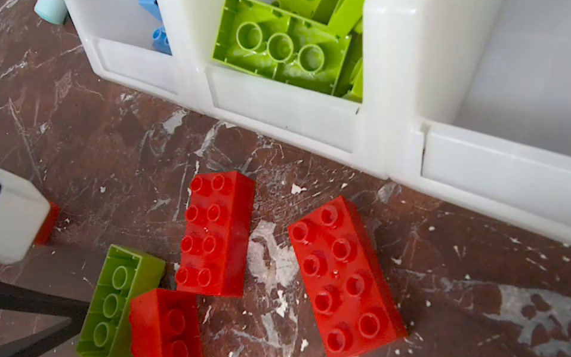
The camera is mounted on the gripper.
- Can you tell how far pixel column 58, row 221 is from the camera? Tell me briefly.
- 33.4 cm or so.
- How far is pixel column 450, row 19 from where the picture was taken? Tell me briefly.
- About 14.0 cm.
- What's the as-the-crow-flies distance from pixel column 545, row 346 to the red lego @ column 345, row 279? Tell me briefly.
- Approximately 7.9 cm.
